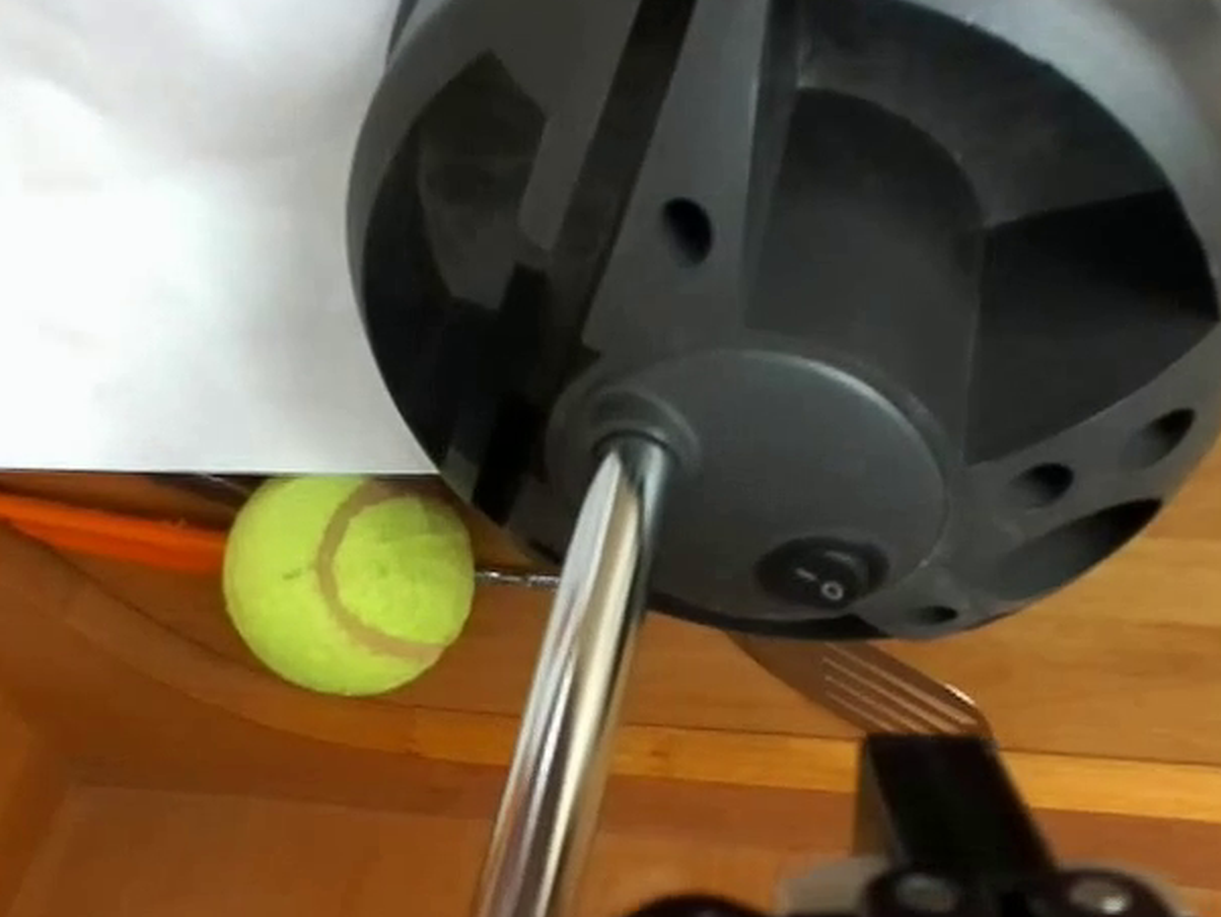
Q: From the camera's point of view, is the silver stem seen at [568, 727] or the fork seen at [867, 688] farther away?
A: The fork.
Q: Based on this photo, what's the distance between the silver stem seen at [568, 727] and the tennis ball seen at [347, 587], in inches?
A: ~6.5 in.
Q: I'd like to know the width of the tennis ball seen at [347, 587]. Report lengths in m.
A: ~0.063 m.
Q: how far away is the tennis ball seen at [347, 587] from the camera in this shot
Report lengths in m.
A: ~0.357 m.
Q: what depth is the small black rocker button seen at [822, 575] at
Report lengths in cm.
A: ~25.6 cm.
